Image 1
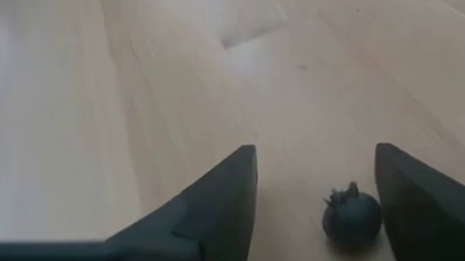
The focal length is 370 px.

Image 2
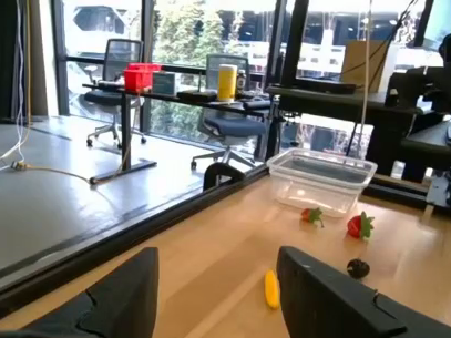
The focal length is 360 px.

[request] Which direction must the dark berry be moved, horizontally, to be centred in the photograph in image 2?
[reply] Left
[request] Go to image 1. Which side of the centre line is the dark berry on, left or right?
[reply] Right
